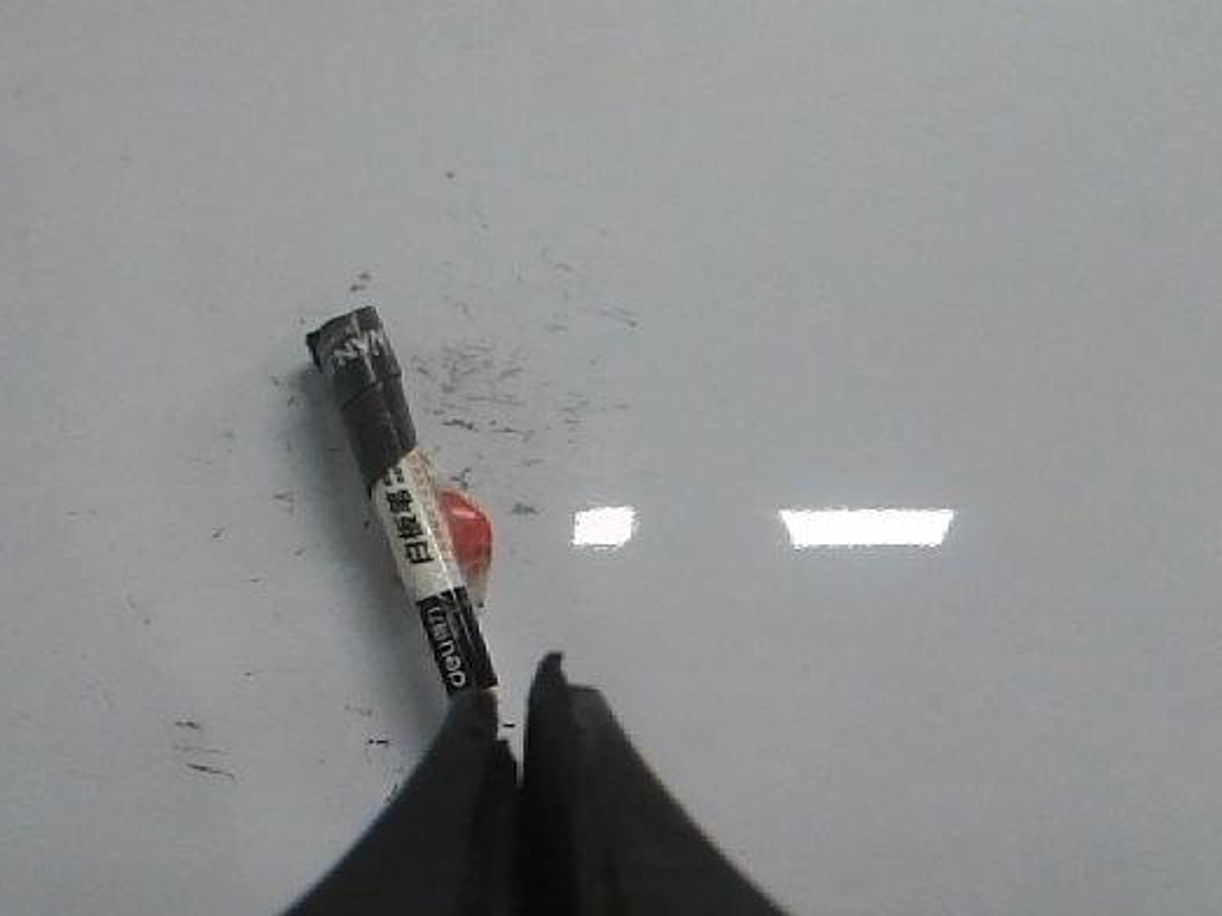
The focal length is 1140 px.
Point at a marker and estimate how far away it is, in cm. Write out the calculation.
Position in the image: (351, 351)
Endpoints: (378, 515), (435, 493)
Apparent size = √((435 - 378)² + (515 - 493)²) = 61 px
Real size ≈ 1.6 cm
Depth = focal length × real size / apparent size = 1140 × 1.6 / 61 = 29.9 cm
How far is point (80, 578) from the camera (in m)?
0.323
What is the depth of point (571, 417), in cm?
33.2
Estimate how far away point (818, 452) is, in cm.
33.4
